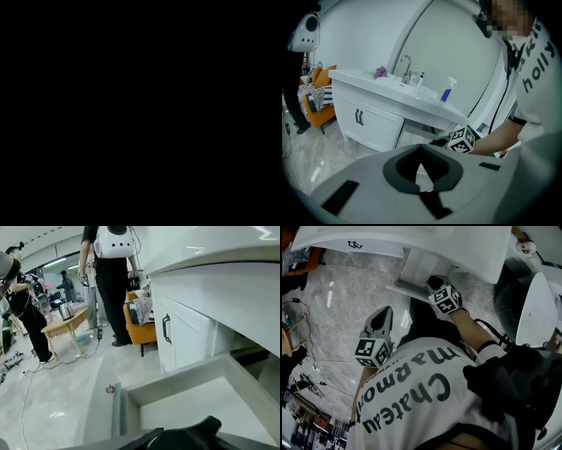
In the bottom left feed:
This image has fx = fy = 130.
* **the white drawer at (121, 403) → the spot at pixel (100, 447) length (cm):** 14.8
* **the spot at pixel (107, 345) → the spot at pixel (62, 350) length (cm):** 89.4
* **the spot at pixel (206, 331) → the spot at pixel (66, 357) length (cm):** 207.0
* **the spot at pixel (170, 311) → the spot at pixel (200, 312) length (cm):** 23.3
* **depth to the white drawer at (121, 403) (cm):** 21.0
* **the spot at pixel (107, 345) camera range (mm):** 1889
